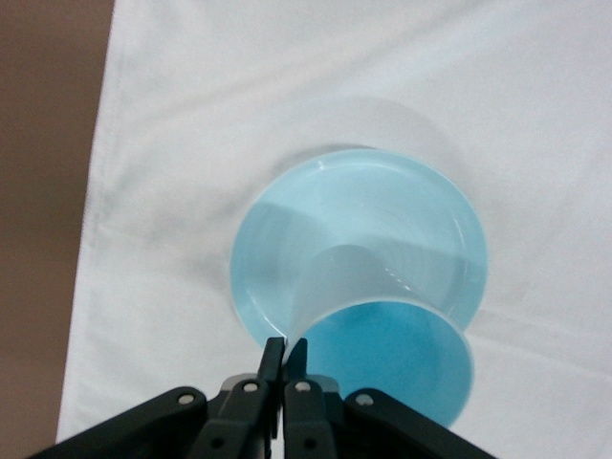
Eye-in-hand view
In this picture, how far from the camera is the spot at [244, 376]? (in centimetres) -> ~12.9 cm
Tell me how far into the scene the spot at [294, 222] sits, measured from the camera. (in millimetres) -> ~265 mm
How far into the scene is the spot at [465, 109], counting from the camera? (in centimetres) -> ~24.4 cm
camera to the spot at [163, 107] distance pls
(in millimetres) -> ~245 mm
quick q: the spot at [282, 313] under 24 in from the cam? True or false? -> true
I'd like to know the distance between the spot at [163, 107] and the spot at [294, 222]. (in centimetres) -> ~11.6 cm
